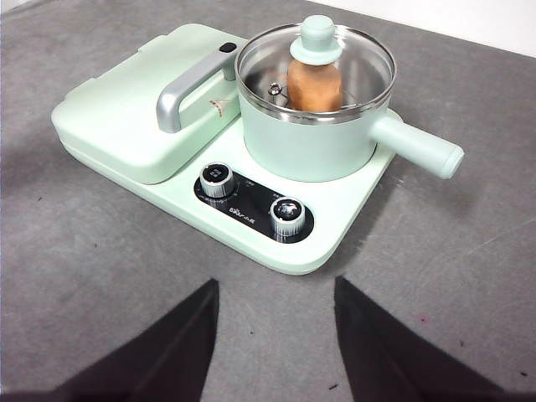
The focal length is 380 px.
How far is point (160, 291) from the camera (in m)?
0.378
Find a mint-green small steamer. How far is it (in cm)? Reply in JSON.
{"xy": [300, 146], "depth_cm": 35.5}
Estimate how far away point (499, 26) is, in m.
0.622
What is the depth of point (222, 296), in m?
0.373
